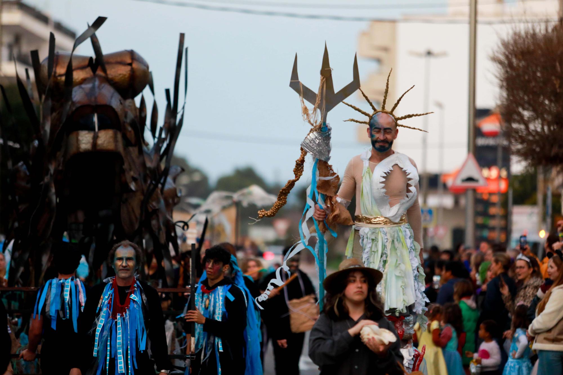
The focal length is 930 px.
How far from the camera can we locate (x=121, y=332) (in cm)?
663

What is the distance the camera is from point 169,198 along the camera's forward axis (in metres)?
11.0

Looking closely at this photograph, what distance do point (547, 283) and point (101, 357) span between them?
4.80 meters

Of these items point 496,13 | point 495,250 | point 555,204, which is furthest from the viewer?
point 496,13

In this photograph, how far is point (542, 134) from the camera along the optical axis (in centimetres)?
1580

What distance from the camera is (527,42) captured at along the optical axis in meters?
15.8

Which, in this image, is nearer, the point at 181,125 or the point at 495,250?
the point at 181,125

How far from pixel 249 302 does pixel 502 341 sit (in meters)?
3.61

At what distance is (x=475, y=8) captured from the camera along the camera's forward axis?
17.1 metres

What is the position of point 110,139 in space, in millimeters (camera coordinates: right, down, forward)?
(-1738, -490, 9445)

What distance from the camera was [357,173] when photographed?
23.9ft

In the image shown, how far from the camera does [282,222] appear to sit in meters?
74.4

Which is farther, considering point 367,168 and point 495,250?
point 495,250

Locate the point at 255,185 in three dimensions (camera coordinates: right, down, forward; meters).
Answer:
(-0.64, -0.04, 22.44)

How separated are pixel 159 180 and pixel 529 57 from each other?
8170 millimetres

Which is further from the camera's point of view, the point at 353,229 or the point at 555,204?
the point at 555,204

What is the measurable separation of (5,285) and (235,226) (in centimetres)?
1164

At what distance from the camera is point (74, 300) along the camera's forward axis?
726cm

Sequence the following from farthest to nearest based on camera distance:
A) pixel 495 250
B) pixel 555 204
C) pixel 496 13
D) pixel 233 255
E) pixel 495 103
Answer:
pixel 496 13 > pixel 555 204 > pixel 495 103 > pixel 495 250 > pixel 233 255

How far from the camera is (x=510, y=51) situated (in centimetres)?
1600

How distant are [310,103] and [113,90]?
3.78 m

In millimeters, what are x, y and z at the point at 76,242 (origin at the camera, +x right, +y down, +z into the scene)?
(-2211, 593, 10016)

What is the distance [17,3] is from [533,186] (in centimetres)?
3469
